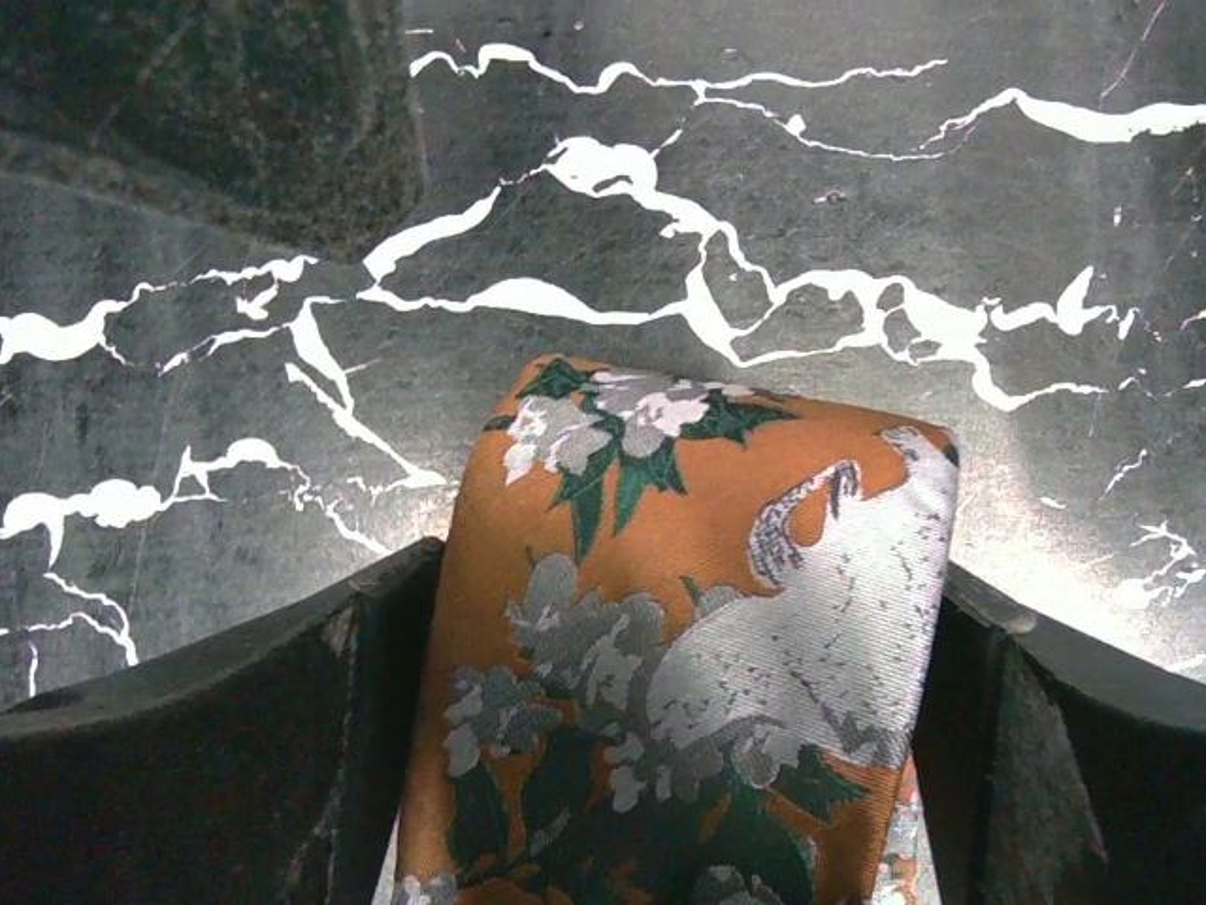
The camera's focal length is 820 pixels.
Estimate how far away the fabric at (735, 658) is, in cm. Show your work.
True span ≈ 6.2 cm
Endpoints: (435, 625), (922, 679)
Apparent span = √((922 - 435)² + (679 - 625)²) = 490 px
Depth = focal length × true span / apparent span = 820 × 6.2 / 490 = 10.4 cm
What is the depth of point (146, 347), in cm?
15.3
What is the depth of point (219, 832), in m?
0.078
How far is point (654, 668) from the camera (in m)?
0.099
